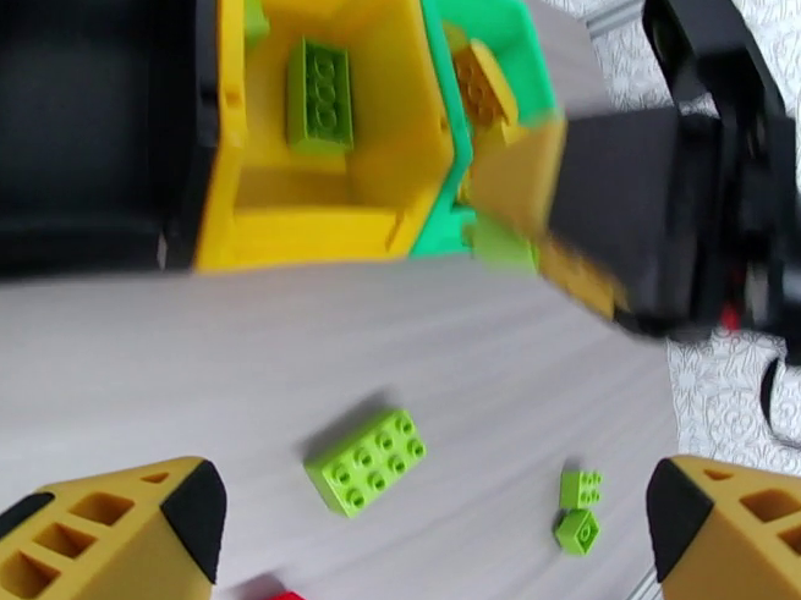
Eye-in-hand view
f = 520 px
the yellow bin at pixel (329, 16) depth along approach from fingertips:
28.1 cm.
forward end effector travel left to the black bin at pixel (61, 88):
15.0 cm.
Up/down to aim the jaws at the yellow bin at pixel (329, 16) (camera frame):
Up.
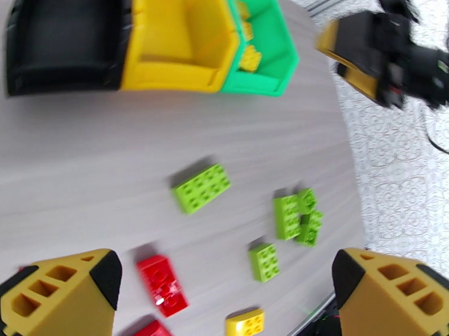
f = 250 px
the green lego at pixel (203, 187) depth along approach from fingertips:
16.4 cm.
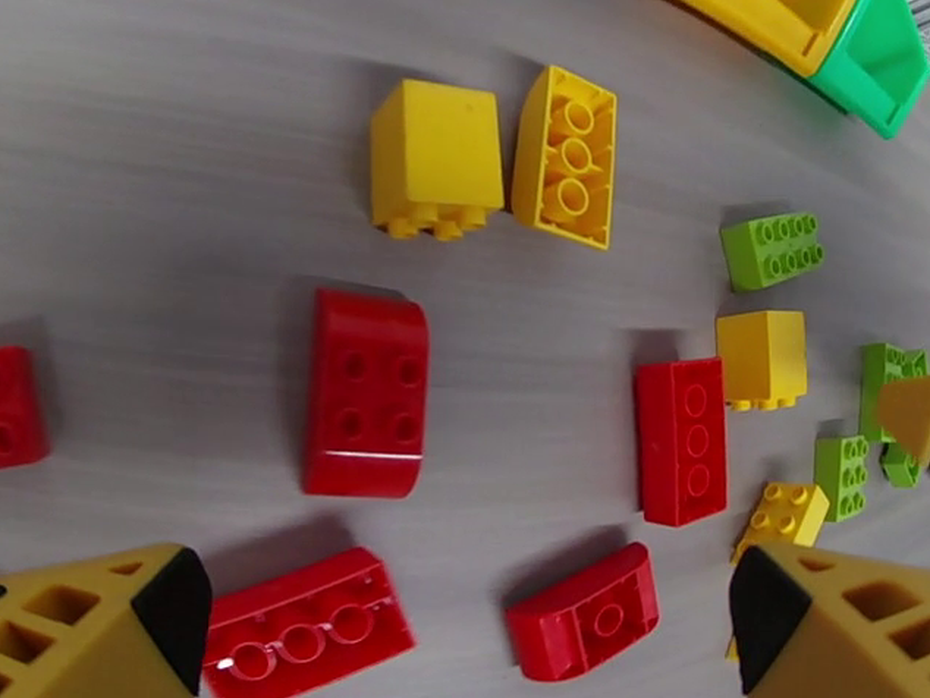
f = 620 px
the upturned red brick depth along approach from fingertips:
3.6 cm.
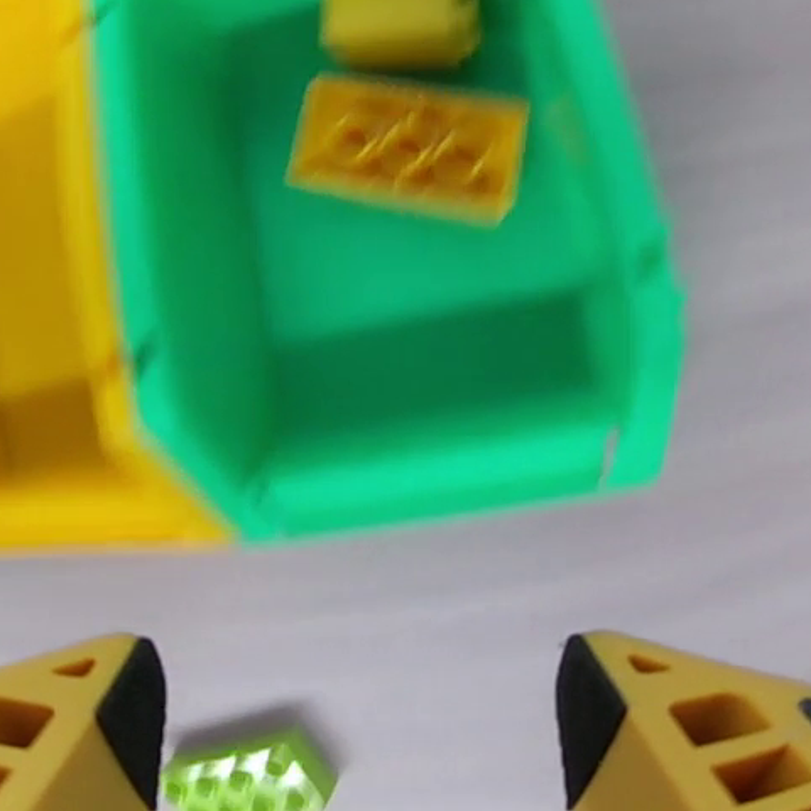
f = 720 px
the green container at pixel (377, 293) depth along approach from fingertips:
14.3 cm.
